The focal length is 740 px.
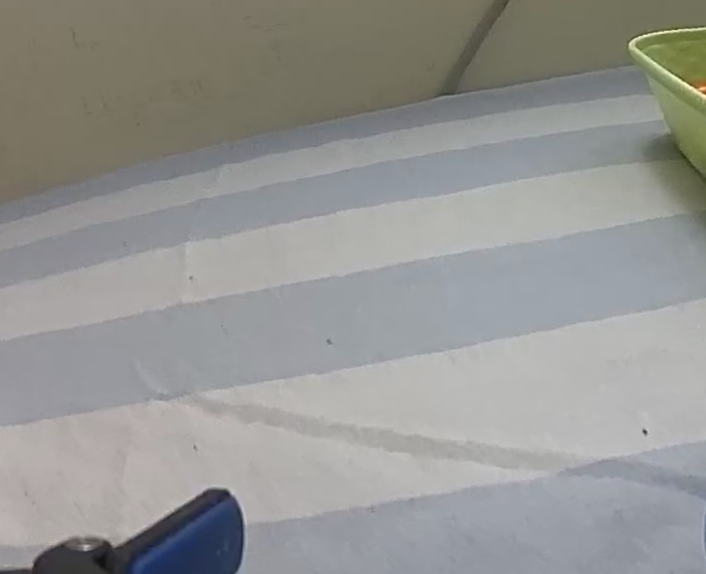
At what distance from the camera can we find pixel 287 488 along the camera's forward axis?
0.650 ft

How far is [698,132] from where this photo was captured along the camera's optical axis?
0.871 ft

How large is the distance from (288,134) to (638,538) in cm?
39.0

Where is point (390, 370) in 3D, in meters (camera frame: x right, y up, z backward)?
(0.012, -0.026, -0.233)

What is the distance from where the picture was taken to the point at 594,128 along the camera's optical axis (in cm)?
37.7

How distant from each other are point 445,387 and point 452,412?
0.038 feet

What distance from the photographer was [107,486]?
0.215m

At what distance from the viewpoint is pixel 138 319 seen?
0.982 ft

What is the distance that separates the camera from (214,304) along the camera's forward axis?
0.295 m

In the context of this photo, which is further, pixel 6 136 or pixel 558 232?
pixel 6 136

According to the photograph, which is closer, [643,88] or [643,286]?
[643,286]

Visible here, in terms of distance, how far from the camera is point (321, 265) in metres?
0.302

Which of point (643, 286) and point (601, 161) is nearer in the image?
point (643, 286)

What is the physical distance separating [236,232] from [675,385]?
0.731 feet

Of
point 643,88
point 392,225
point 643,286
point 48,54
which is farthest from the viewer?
point 48,54

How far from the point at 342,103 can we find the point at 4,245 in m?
0.249

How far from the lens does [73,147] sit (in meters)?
0.516

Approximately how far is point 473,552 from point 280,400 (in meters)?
0.088

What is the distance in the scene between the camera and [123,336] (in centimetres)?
29.0

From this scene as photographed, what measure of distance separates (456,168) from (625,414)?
196 millimetres

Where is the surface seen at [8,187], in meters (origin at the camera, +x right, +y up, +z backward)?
(-0.269, 0.078, -0.526)

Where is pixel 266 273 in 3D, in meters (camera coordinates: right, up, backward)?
(-0.036, 0.006, -0.307)

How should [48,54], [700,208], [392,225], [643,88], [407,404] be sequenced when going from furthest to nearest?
[48,54]
[643,88]
[392,225]
[700,208]
[407,404]
